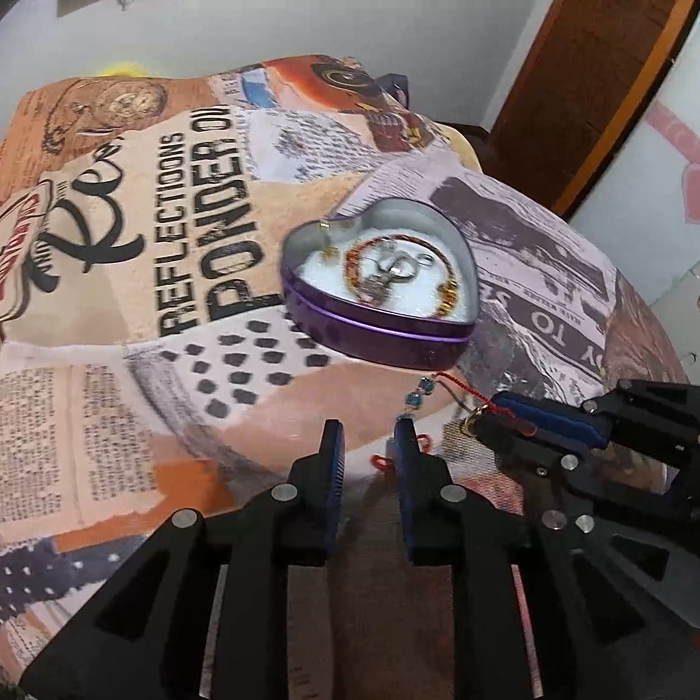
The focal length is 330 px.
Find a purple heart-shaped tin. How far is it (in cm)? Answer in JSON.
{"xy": [387, 334], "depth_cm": 14.2}
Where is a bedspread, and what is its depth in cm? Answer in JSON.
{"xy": [155, 334], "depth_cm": 14.6}
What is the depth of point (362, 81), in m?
0.518
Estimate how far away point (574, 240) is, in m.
0.264
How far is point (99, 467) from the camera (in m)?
0.083
